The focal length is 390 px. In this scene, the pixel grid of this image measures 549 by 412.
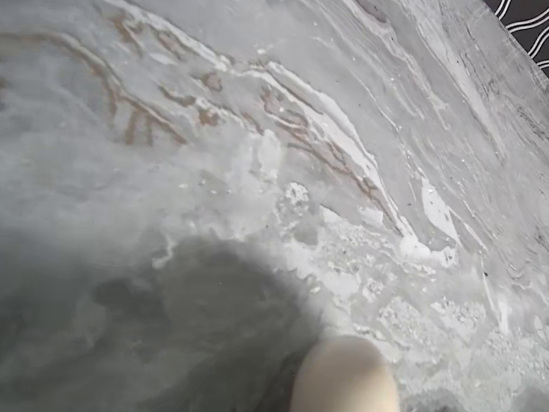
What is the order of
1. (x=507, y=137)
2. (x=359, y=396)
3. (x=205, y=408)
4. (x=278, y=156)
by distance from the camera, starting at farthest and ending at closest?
1. (x=507, y=137)
2. (x=278, y=156)
3. (x=205, y=408)
4. (x=359, y=396)

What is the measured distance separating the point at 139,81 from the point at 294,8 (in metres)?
0.08

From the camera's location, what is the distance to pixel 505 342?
0.613ft

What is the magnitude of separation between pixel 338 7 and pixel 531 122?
24.3 centimetres

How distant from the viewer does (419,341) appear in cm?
14.8

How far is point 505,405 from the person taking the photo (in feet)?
0.55

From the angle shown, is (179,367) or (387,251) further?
(387,251)

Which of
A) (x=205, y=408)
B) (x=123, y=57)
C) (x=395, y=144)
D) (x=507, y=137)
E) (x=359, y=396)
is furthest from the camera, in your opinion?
(x=507, y=137)

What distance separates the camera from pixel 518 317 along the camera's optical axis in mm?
202

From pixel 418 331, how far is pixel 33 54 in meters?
0.14

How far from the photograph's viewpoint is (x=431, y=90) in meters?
0.22

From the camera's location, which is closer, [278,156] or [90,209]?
[90,209]

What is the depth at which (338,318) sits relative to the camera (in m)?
0.13

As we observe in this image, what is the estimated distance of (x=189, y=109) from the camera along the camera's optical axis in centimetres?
12.2

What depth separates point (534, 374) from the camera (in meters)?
0.19

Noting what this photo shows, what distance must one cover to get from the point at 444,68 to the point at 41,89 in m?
0.22

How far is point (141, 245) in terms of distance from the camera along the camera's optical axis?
10.2cm

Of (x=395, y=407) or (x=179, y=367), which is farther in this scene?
(x=179, y=367)

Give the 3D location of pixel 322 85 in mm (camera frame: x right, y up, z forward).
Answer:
(21, 45, 162)

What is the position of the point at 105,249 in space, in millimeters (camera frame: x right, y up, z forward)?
(-37, -10, 98)

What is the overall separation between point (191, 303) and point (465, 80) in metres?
0.24

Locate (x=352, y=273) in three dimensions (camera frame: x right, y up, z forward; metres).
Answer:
(0.029, -0.023, 0.139)

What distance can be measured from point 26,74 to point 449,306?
0.539ft
